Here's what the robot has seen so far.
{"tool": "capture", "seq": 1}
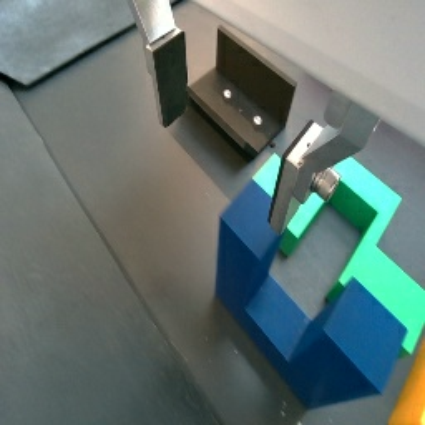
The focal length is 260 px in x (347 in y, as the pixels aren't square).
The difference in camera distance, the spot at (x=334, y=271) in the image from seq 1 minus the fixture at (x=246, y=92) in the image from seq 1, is -3.6 inches.
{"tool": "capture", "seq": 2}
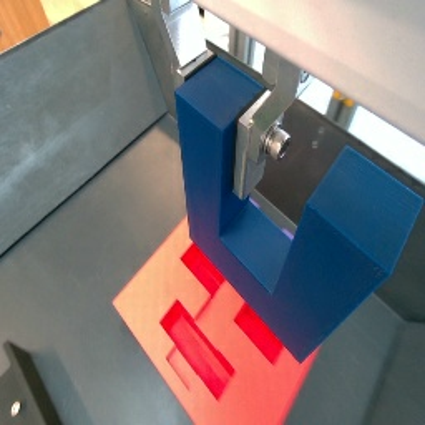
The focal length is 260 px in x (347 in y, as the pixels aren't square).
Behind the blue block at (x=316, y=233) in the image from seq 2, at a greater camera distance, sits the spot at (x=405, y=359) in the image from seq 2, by 9.9 inches.
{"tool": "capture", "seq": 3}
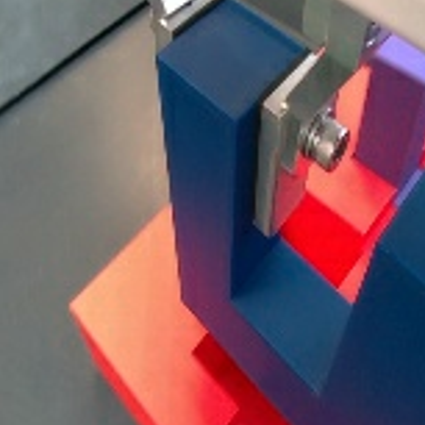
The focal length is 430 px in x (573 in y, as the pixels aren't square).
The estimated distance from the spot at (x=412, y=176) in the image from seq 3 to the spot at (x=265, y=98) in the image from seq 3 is 7.4 inches.
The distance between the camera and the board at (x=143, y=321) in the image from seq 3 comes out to 8.6 inches.
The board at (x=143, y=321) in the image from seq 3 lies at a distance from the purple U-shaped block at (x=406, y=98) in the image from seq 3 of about 6.3 inches.
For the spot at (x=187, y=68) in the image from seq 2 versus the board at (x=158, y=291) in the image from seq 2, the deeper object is the board at (x=158, y=291) in the image from seq 2.
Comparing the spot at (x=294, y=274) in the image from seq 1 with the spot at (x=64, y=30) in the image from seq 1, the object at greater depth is the spot at (x=64, y=30) in the image from seq 1.
